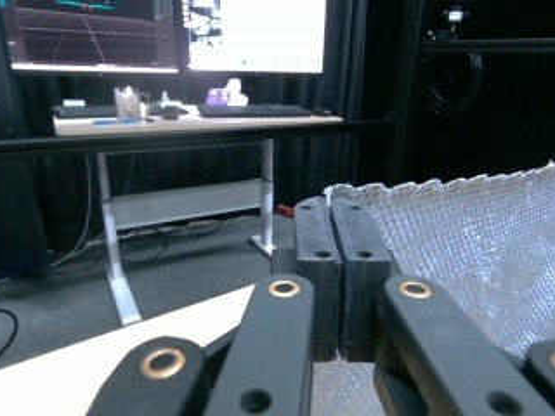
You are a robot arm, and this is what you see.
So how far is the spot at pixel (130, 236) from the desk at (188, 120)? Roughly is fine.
3 ft

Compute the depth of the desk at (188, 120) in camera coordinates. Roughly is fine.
4 ft

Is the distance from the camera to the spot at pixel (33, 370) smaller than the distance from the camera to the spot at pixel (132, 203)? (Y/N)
Y

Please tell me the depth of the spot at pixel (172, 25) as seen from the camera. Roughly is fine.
5 ft

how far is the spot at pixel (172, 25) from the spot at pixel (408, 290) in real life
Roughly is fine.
5 ft

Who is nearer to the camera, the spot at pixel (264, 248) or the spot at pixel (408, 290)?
The spot at pixel (408, 290)

